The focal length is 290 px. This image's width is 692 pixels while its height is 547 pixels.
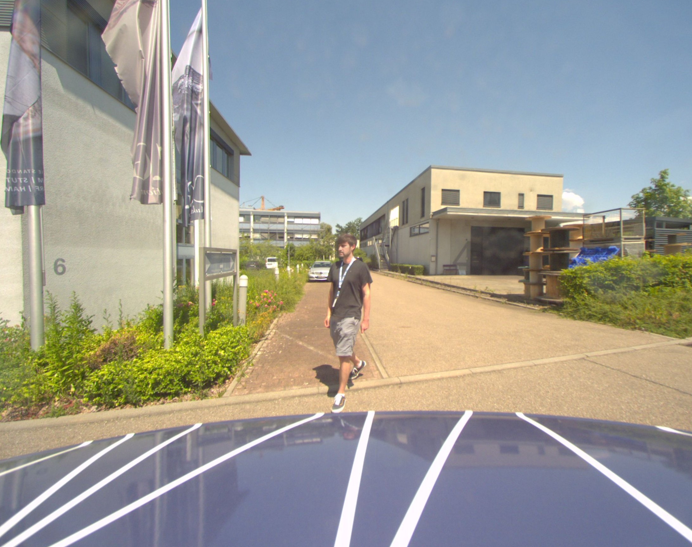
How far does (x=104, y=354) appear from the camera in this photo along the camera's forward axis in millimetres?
4187

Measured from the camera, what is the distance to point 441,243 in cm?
2352

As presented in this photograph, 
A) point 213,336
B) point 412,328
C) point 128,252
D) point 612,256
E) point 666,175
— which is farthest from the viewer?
point 666,175

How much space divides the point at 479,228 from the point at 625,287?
18.3 metres

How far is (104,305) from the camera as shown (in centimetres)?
883

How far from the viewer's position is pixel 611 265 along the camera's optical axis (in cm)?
678

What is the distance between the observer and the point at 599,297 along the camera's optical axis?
21.8 ft

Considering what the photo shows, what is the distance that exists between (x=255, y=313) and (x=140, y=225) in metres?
5.82

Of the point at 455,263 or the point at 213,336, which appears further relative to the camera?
the point at 455,263

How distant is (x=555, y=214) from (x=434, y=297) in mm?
16260

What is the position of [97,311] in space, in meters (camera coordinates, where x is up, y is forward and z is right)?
(-1.02, 8.58, -6.71)

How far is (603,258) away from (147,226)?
48.9 ft

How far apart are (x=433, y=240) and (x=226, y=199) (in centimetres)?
1558

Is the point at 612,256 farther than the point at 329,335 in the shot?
Yes

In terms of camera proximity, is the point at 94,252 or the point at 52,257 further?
the point at 94,252

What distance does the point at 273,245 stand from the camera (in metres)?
47.9

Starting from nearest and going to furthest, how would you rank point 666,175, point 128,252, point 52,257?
point 52,257 < point 128,252 < point 666,175

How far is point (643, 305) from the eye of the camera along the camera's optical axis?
6225 mm

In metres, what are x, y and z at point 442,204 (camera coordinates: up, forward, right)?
(5.79, 23.35, 8.21)

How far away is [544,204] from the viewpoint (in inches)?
943

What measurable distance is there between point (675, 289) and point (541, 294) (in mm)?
3142

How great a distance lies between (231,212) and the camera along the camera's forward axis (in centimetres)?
1835

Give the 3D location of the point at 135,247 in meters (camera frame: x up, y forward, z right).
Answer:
(0.84, 10.02, -6.74)
